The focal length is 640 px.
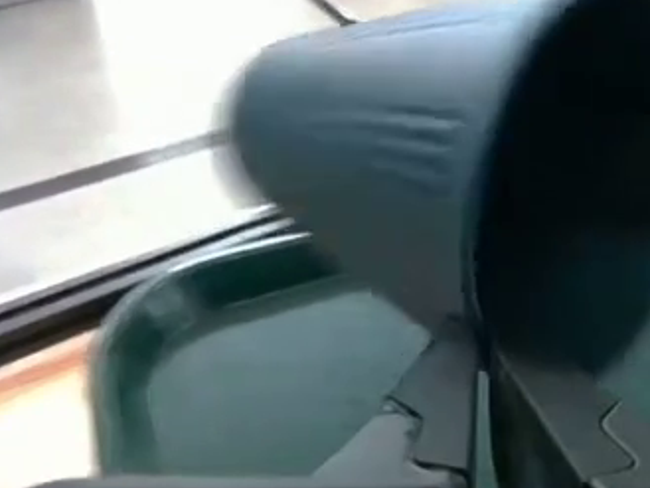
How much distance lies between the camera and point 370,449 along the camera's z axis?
0.209 ft

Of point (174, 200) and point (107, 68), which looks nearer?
point (174, 200)

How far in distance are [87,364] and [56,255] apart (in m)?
1.348

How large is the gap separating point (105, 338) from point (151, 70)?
203.0cm

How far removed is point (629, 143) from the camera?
0.139 meters

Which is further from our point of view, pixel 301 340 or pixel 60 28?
pixel 60 28

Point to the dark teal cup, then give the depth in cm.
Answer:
(394, 117), 11.5 cm

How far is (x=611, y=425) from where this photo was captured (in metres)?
0.064

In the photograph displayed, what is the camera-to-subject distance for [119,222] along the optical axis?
163.9 centimetres

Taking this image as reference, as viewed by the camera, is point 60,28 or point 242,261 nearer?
point 242,261

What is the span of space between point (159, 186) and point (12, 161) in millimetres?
405

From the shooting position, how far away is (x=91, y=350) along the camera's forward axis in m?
0.303

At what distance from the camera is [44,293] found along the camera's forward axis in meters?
0.342

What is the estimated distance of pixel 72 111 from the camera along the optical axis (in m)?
2.014

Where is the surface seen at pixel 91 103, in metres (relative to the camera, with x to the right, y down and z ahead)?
(-0.676, -0.417, 2.042)

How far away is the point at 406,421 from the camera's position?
0.069m

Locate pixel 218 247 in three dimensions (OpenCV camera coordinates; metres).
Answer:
(-0.055, 0.002, 0.361)

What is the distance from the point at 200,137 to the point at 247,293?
1.618 meters
